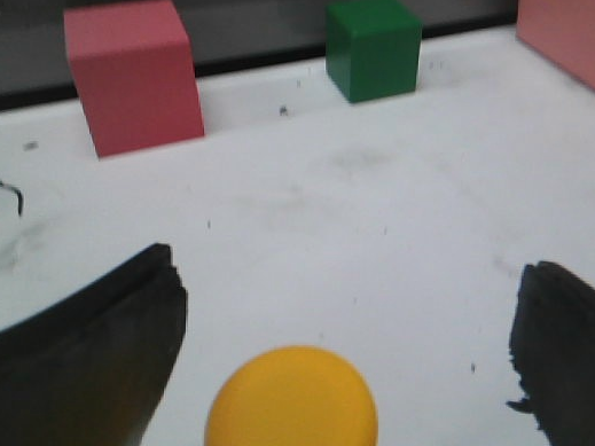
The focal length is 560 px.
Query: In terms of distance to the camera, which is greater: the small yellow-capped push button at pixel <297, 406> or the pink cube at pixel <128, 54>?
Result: pink cube
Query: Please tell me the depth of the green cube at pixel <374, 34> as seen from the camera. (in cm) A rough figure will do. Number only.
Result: 35
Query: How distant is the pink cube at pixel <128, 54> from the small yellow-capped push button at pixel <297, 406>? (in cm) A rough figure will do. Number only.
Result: 23
